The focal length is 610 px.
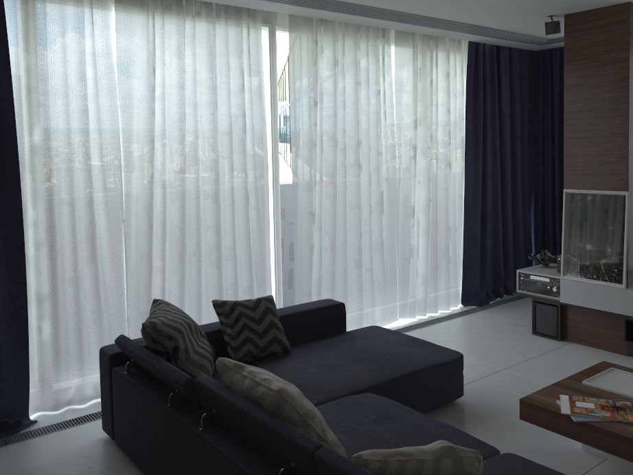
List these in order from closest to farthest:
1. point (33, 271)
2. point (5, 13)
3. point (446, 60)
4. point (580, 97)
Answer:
point (5, 13) < point (33, 271) < point (580, 97) < point (446, 60)

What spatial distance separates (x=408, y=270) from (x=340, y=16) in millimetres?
2279

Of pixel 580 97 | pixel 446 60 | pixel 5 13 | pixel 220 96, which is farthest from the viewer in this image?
pixel 446 60

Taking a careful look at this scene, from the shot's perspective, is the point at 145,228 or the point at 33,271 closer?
the point at 33,271

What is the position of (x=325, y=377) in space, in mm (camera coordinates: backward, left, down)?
(-3315, -50, 744)

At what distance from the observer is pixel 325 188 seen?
4.84 metres

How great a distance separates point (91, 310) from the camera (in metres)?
3.82

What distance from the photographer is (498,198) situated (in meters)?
6.09

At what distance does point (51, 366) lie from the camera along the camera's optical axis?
3.72 metres

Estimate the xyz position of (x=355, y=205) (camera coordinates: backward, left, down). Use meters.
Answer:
(-4.99, -0.33, -0.27)

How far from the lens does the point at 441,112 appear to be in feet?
18.3

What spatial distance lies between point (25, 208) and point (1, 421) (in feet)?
3.91

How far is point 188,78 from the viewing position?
13.3ft

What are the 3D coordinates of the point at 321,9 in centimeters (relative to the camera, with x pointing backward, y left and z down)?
(-419, -4, -162)

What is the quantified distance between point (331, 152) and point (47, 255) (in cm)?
221

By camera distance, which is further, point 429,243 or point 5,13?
point 429,243

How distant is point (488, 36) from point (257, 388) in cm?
424

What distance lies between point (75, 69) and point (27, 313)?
146cm

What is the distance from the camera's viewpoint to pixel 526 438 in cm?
331

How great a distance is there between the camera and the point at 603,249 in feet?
14.8

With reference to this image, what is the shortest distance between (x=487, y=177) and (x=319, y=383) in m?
3.49

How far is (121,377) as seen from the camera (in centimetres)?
312
